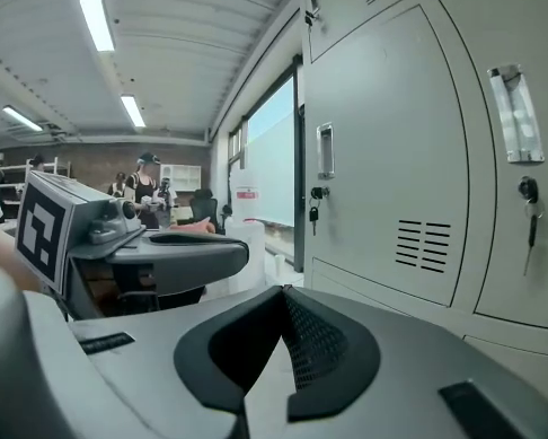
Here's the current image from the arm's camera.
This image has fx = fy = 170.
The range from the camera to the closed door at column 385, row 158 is 0.199 m.
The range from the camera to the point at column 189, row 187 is 4.067 m.
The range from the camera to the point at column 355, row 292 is 0.264 m.
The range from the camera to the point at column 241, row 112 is 2.599 m.
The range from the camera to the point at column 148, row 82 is 1.797 m.
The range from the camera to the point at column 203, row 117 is 3.234 m.
